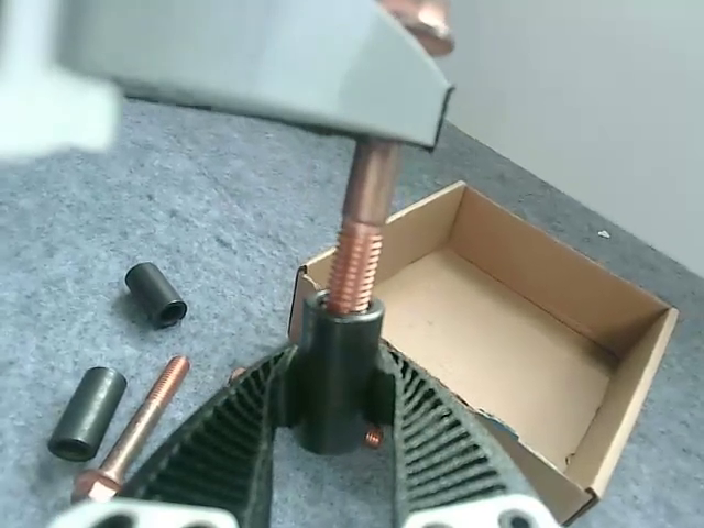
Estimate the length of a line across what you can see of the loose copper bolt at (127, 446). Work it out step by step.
True span ≈ 7.1 cm
Edge pixels: (88, 497), (190, 366)
Span in pixels = √((190 − 88)² + (497 − 366)²) = 166 px
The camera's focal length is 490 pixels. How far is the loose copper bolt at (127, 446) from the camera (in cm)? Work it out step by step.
Distance from the camera = focal length × true span / span in pixels = 490 × 7.1 / 166 = 21.0 cm
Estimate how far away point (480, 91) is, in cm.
50.8
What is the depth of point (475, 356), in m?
0.284
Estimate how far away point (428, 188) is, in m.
0.425
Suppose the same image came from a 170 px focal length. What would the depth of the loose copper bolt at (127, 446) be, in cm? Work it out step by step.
Distance from the camera = focal length × true span / span in pixels = 170 × 7.1 / 166 = 7.3 cm
